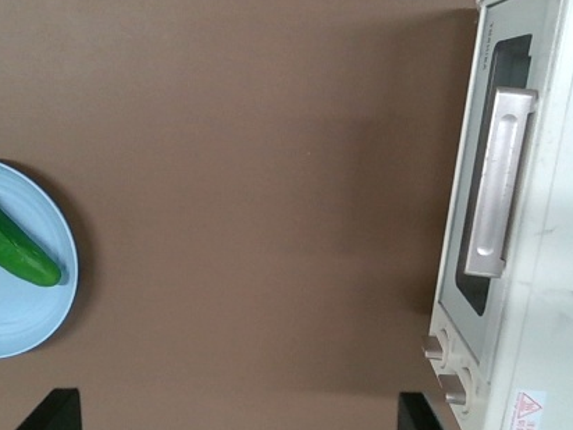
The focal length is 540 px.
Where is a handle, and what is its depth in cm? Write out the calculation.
Position in the image: (513, 103)
Edges: (481, 275), (517, 89)
Size in pixels = sqrt((517 - 481)**2 + (275 - 89)**2) = 189 px
Real size ~ 13.2 cm
Distance from the camera = focal length * real size / size in pixels = 540 * 13.2 / 189 = 37.7 cm
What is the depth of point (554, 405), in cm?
38.9
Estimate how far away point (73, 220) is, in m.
0.578
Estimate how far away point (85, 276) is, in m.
0.592
